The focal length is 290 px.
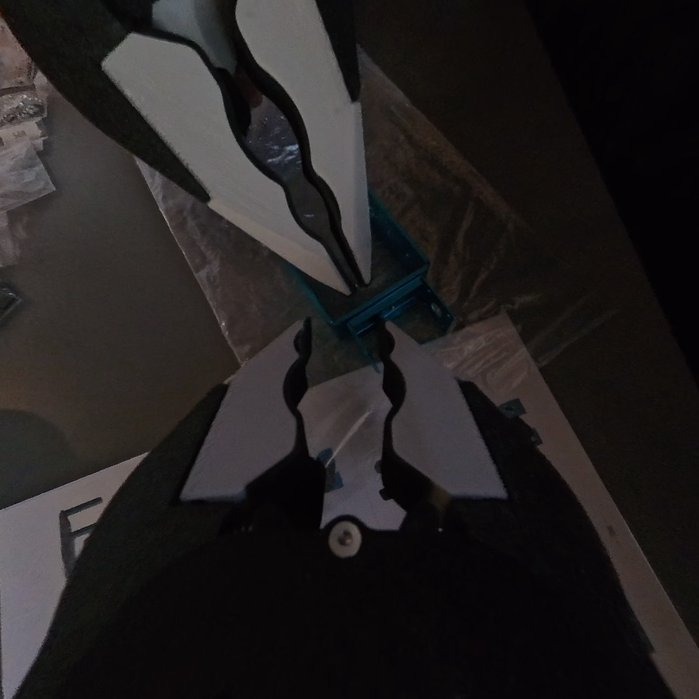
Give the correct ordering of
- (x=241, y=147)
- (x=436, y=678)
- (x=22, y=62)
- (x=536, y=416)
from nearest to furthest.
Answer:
(x=436, y=678)
(x=241, y=147)
(x=536, y=416)
(x=22, y=62)

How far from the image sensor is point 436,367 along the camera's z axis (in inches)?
3.93

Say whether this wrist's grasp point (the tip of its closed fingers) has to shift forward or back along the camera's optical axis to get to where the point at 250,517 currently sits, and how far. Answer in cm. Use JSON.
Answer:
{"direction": "back", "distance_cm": 8.7}

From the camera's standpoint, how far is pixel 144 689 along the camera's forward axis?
0.04 meters

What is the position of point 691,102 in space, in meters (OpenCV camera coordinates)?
(0.148, -0.107, 0.127)

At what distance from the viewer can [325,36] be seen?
0.291 ft

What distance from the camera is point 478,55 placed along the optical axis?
0.20 meters

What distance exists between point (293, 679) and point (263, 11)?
148 mm

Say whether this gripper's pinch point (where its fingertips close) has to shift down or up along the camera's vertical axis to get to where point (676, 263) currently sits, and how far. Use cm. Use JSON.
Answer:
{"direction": "up", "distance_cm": 2.7}

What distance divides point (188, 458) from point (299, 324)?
6.8cm

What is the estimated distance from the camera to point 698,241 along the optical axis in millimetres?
134

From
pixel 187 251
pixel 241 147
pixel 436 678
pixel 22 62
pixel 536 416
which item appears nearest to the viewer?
pixel 436 678

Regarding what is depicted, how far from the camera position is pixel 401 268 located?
0.544ft

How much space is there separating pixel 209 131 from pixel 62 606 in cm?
11.9

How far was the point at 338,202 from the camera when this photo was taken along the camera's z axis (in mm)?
108

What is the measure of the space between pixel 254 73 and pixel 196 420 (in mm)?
108

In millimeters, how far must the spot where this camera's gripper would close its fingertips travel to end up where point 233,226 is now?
101

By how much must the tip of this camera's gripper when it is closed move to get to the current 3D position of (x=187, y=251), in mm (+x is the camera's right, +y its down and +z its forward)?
(-101, -47, 30)

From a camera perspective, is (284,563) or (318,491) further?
(318,491)

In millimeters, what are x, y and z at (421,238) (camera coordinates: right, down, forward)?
(41, -64, 169)

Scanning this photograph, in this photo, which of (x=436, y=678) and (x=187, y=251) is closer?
(x=436, y=678)

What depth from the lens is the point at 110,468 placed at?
155 millimetres

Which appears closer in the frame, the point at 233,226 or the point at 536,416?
the point at 536,416

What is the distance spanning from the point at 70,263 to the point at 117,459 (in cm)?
13.1

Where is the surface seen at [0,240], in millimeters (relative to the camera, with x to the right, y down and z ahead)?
(-232, -73, 196)

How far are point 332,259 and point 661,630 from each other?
0.647 feet

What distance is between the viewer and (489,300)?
6.15 inches
